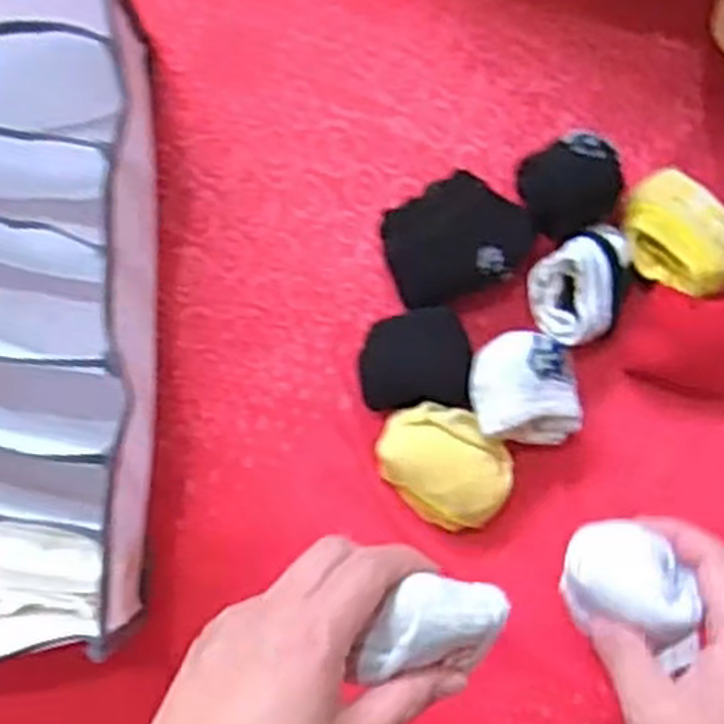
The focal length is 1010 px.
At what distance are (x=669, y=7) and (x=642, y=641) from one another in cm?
41.1

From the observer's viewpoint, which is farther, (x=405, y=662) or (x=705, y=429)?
(x=705, y=429)

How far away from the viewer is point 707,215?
0.599m

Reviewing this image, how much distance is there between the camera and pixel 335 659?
406 millimetres

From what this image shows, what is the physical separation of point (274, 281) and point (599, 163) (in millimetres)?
206

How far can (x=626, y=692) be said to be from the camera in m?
0.427

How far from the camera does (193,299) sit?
620 millimetres

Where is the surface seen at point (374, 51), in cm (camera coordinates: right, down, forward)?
(0.8, -19.1, 64.6)

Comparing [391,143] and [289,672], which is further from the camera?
[391,143]

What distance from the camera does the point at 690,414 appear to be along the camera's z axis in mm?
638

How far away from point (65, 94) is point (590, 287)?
331 mm

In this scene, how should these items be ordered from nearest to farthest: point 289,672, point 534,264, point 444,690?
1. point 289,672
2. point 444,690
3. point 534,264

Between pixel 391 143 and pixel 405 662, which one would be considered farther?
pixel 391 143

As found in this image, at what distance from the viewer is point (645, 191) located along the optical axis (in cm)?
61.7

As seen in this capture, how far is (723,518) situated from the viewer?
63.2cm

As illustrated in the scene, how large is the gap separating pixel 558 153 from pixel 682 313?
121mm

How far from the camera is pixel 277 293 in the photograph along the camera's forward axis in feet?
2.065

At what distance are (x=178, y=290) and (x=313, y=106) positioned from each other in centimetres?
14.1

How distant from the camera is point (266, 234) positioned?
2.077 feet

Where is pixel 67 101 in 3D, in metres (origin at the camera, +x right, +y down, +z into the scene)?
(-0.175, -0.154, 0.623)

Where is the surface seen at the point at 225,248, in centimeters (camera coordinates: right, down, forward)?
(-8.3, -6.9, 63.0)

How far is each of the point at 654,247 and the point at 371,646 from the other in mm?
318

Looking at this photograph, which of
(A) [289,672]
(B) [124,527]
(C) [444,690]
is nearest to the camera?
(A) [289,672]
